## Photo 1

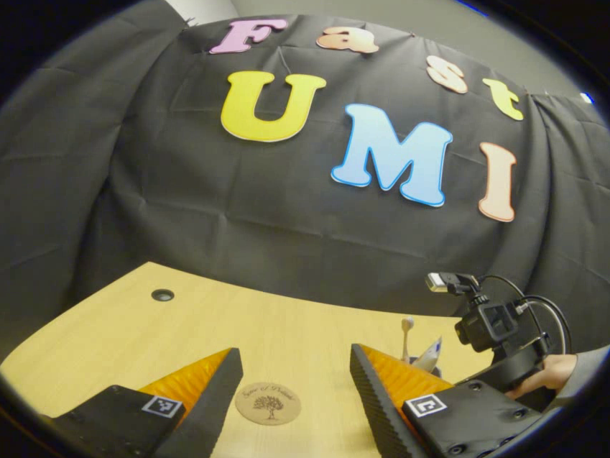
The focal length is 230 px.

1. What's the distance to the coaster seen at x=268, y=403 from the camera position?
258 mm
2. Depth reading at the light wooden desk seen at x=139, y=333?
325 mm
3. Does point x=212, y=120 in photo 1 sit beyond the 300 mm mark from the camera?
yes
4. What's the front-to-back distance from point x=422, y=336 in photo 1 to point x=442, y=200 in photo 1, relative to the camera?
186 mm
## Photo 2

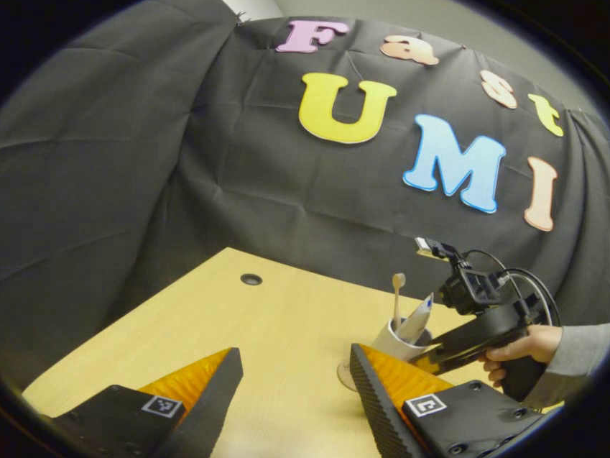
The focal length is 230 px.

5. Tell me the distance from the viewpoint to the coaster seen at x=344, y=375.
325 mm
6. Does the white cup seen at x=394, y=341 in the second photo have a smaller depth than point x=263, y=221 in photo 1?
yes
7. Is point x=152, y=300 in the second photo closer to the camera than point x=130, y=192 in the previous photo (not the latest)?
yes
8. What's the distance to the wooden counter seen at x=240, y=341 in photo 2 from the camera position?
365 mm
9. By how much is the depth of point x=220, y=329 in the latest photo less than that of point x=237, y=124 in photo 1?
378 mm
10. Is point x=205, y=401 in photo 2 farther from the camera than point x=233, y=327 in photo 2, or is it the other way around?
point x=233, y=327 in photo 2
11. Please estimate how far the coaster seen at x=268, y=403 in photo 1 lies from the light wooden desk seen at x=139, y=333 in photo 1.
296 mm
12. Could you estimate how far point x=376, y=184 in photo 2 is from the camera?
836 mm
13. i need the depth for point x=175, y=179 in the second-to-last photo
758 mm
